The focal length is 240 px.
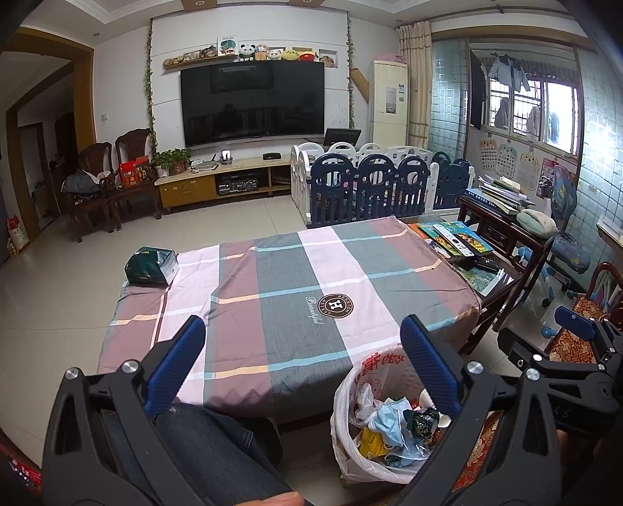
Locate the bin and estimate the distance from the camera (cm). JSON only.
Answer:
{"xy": [343, 444], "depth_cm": 26.4}

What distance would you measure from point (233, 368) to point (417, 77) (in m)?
3.36

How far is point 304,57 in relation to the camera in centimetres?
212.7

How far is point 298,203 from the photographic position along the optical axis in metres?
2.27

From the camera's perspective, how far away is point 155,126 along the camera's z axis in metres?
2.12

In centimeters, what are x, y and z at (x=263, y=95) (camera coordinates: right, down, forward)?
(-42.7, -175.7, 228.4)

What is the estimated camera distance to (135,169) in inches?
75.67

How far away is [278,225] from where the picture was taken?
6.614 ft

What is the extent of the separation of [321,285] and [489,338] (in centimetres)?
100.9

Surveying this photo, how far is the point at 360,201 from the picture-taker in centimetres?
188.4

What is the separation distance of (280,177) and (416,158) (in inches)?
56.37

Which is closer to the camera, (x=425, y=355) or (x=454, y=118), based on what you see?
(x=425, y=355)

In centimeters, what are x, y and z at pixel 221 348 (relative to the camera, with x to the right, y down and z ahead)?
(-16.0, 19.8, 43.3)

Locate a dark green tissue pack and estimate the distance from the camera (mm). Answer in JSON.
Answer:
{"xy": [150, 266], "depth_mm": 575}

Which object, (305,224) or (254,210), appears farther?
(254,210)

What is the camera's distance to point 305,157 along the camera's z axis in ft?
5.62

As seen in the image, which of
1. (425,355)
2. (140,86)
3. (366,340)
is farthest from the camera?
(140,86)

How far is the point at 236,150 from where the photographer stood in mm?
2562

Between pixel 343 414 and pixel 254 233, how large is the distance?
5.591 feet
